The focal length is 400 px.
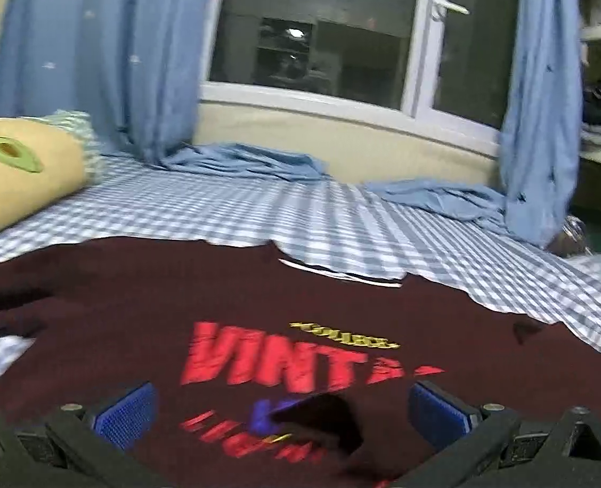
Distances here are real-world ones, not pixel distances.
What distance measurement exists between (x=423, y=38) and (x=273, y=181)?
2.849ft

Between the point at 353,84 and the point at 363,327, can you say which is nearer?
the point at 363,327

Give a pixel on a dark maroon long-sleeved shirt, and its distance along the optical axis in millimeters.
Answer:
[151,314], 370 millimeters

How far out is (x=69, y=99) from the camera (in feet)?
4.172

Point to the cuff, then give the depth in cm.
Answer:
(322, 420), 25.1 cm

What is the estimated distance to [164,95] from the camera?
1159 mm

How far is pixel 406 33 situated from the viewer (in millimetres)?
1397

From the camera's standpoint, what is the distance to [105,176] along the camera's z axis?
1043 millimetres

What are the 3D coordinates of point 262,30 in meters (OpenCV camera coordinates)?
(-0.139, -0.850, 1.393)

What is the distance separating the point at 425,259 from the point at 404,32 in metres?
1.134

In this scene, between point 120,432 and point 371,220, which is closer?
point 120,432

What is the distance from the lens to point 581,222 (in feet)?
3.570

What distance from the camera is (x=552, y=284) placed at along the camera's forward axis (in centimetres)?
70.1

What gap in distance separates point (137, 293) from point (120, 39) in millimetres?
1189

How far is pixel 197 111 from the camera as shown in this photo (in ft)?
4.258

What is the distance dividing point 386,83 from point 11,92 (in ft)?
4.996

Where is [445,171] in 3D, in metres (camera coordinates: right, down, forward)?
(0.552, -0.285, 1.429)

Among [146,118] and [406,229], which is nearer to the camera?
[406,229]

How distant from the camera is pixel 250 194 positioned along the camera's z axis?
102.6cm
